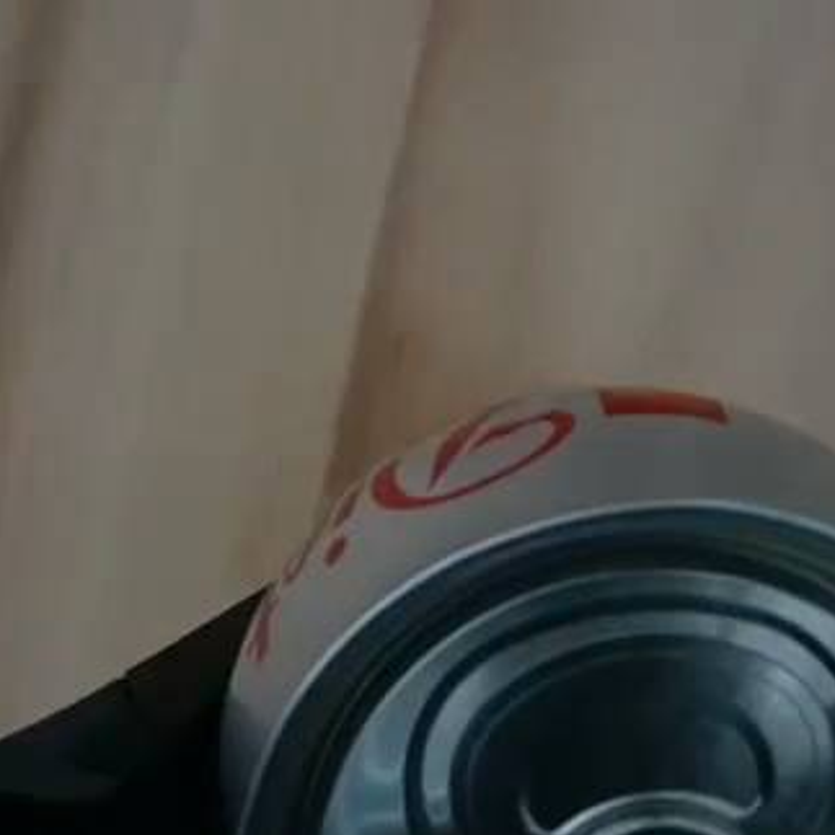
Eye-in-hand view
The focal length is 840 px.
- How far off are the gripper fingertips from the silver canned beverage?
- 4.0 centimetres
